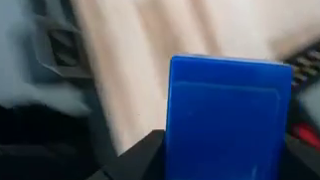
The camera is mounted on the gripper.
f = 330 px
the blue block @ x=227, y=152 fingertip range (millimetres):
17
